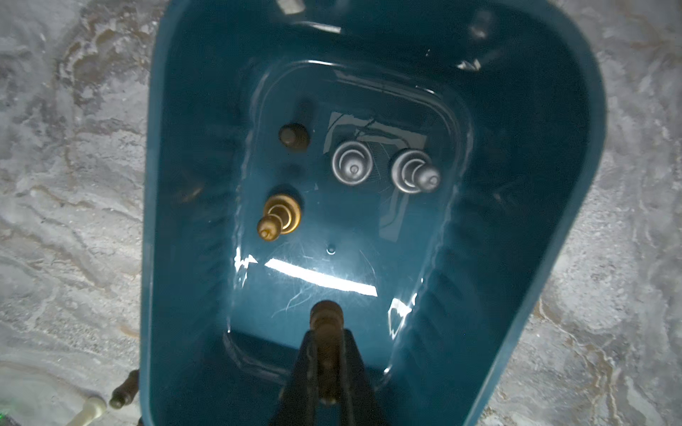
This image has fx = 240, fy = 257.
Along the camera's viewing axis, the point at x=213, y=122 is 118 mm out.
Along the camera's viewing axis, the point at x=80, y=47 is 146 mm out.
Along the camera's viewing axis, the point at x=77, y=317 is 191 mm out.
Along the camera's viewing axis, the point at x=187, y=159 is 108 mm out.
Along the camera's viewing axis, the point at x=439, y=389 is 138 mm out.
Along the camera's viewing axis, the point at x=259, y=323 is 181 mm out.
